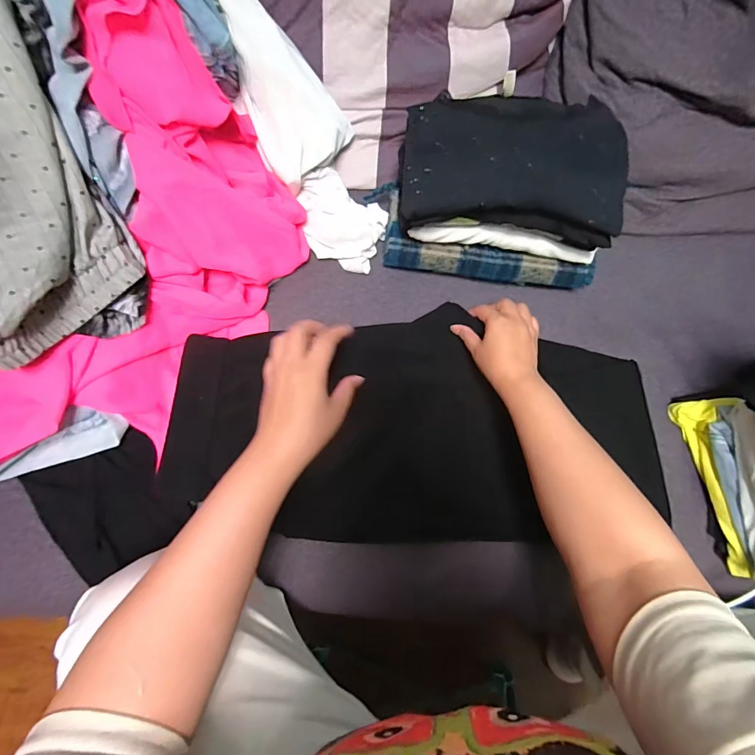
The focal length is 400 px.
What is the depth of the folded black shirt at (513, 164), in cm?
49.8
